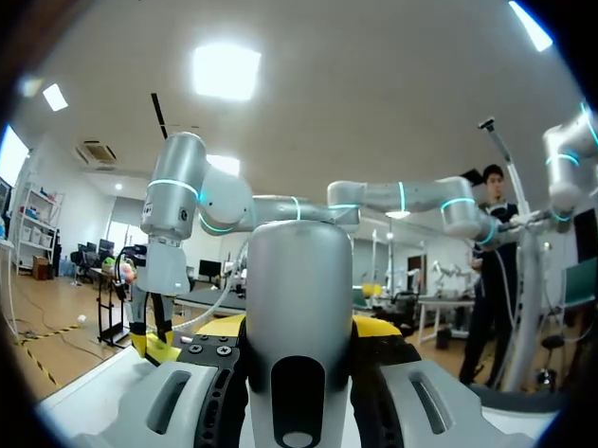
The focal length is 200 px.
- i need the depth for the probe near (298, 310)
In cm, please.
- It's 7.2 centimetres away.
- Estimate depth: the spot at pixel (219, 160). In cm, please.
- It's roughly 291.1 centimetres from the lens.
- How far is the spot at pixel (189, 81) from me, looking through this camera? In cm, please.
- Close to 141.4 centimetres.
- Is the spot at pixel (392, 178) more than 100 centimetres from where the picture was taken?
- yes
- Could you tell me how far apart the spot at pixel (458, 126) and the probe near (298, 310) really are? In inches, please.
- Roughly 104.5 inches.
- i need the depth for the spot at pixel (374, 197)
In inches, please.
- Maybe 22.6 inches.
